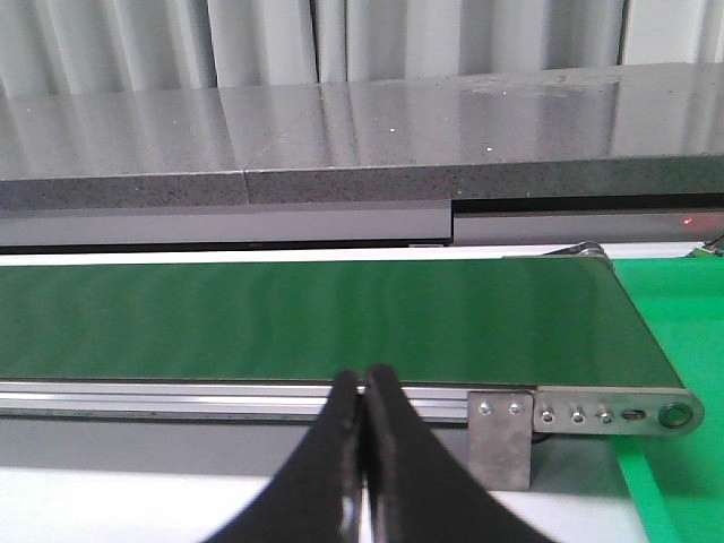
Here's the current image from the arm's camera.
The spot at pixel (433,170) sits 0.562 m from the camera.
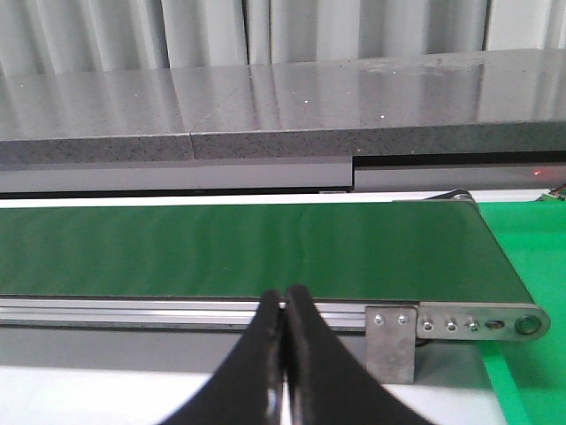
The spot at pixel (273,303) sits 0.103 m from the camera.
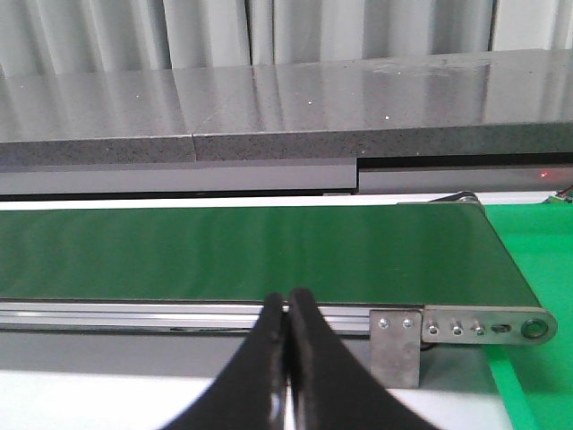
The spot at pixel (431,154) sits 0.556 m from the camera.
